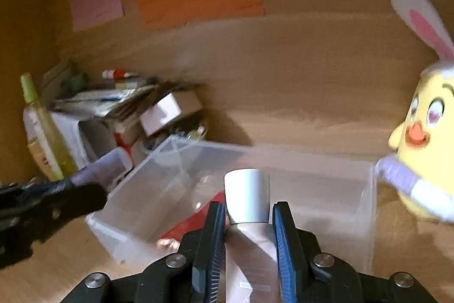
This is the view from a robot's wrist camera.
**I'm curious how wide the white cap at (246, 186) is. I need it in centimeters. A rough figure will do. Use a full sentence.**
The breadth of the white cap at (246, 186) is about 2 cm.

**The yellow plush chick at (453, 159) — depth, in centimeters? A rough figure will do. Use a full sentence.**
The camera sees the yellow plush chick at (453, 159) at a depth of 19 cm.

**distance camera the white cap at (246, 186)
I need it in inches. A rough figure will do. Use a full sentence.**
The white cap at (246, 186) lies at roughly 5 in from the camera.

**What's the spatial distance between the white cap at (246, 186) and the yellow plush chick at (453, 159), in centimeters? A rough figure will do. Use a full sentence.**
The white cap at (246, 186) and the yellow plush chick at (453, 159) sit about 21 cm from each other.

